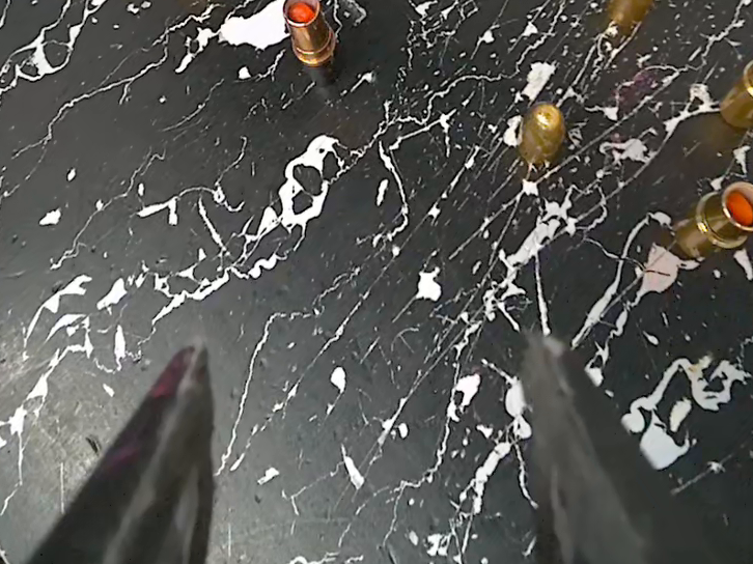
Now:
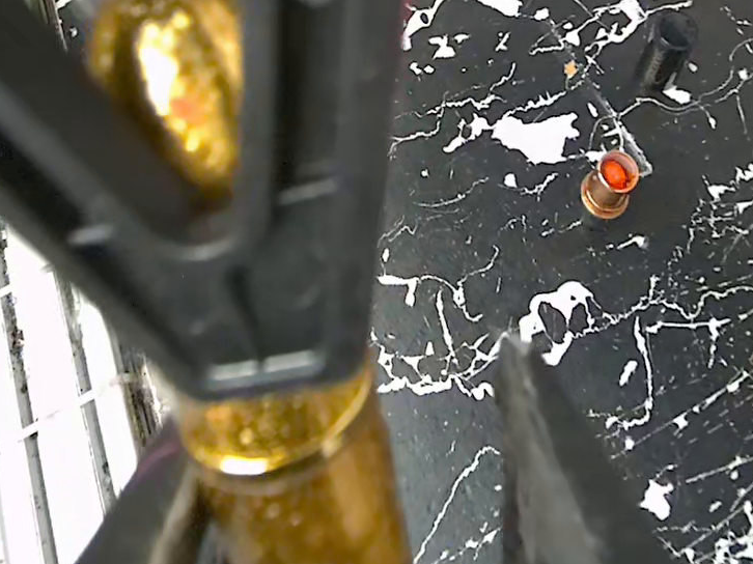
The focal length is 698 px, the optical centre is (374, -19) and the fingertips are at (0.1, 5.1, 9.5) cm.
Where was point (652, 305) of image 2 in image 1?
[390, 126]
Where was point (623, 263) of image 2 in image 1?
[359, 102]
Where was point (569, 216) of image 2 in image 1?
[303, 81]
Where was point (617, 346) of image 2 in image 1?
[368, 174]
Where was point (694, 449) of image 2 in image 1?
[450, 229]
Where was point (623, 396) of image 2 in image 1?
[382, 213]
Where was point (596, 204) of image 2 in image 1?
[305, 51]
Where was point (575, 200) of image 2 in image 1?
[300, 63]
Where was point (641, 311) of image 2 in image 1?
[382, 135]
